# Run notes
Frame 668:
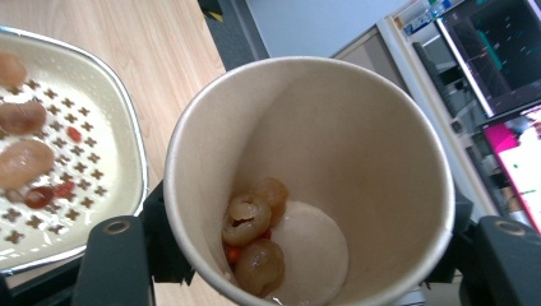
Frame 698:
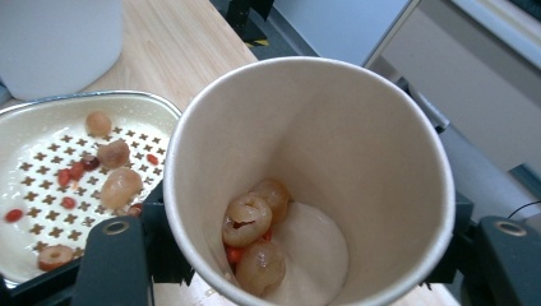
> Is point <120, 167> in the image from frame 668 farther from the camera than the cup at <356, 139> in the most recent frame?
Yes
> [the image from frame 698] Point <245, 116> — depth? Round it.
Roughly 10 cm
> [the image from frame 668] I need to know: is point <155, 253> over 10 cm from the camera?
No
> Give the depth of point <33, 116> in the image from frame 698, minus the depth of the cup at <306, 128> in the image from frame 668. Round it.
9 cm
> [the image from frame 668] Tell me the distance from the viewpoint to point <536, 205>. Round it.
Roughly 135 cm
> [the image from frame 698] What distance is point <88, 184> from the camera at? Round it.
Roughly 21 cm
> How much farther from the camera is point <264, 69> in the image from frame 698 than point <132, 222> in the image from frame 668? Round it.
2 cm
